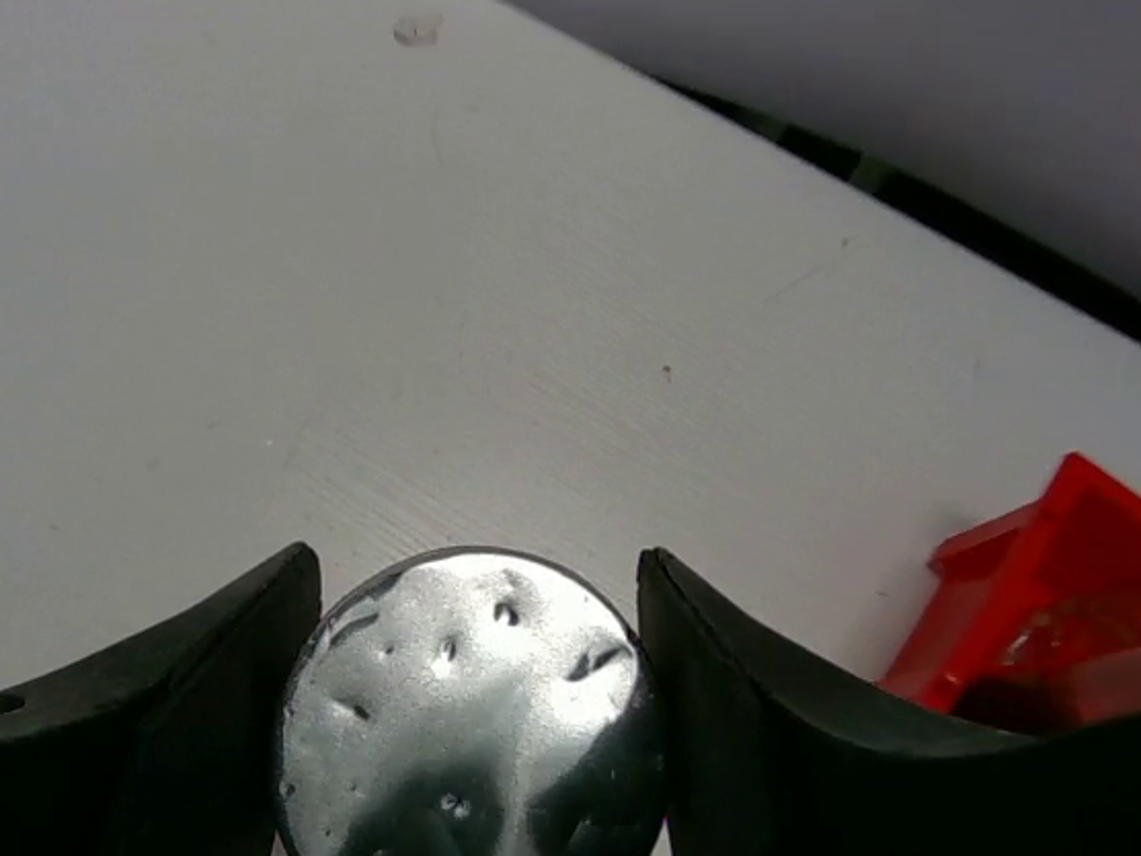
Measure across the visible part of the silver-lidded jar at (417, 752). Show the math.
True size ≈ 5.0 cm
Endpoints: (278, 752), (661, 752)
Apparent size = 661 - 278 = 383 px
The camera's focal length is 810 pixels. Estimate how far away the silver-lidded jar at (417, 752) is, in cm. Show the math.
Distance from the camera = focal length * true size / apparent size = 810 * 5.0 / 383 = 10.6 cm
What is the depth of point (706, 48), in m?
0.485
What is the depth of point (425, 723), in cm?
10.4
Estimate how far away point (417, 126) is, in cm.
46.0
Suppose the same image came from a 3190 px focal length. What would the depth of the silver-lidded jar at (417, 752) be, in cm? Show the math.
Distance from the camera = focal length * true size / apparent size = 3190 * 5.0 / 383 = 41.6 cm
